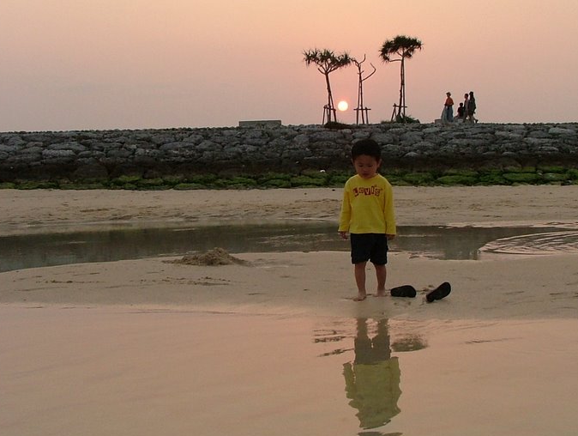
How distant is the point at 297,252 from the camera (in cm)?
985

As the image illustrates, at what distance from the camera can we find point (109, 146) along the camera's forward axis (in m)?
28.9

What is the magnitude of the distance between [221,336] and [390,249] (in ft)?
18.1

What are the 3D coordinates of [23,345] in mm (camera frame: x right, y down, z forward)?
(-1564, 749, 4944)

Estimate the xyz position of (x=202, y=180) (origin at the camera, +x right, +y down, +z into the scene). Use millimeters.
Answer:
(-2602, -1137, 24723)

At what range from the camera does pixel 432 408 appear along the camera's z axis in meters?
3.34

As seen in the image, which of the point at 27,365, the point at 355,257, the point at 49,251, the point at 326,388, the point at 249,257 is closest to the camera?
the point at 326,388

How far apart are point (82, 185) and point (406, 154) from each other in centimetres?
1050

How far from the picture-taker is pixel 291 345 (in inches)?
185

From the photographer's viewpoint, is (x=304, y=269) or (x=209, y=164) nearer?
(x=304, y=269)

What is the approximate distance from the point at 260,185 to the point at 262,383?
19.8 metres

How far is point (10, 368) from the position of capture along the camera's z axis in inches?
172

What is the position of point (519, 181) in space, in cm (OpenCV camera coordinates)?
(651, -102, 2249)

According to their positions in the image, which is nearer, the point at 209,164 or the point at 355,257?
the point at 355,257

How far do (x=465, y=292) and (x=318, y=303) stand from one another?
1.17 meters

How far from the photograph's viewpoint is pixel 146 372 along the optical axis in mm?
4169

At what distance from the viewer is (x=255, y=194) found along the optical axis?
2080 cm

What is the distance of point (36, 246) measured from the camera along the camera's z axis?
12.2m

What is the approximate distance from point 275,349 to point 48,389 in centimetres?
123

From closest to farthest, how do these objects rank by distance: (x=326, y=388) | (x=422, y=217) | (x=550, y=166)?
(x=326, y=388) < (x=422, y=217) < (x=550, y=166)

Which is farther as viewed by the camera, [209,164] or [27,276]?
[209,164]

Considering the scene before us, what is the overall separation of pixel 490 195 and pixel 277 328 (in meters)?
14.0

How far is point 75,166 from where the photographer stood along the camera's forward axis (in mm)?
27000
